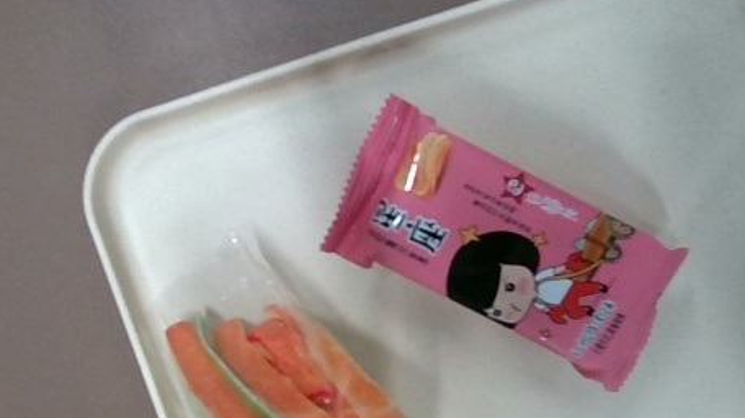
If the sandwich were packed so it is in the same image column as the pink snack packet at (508, 245), would that mean pushing it left?
Answer:
No
From the camera's view, which side of the pink snack packet at (508, 245) faces away from the sandwich, left or right, so a sideways reach there won't hit the sandwich?
Answer:
Right
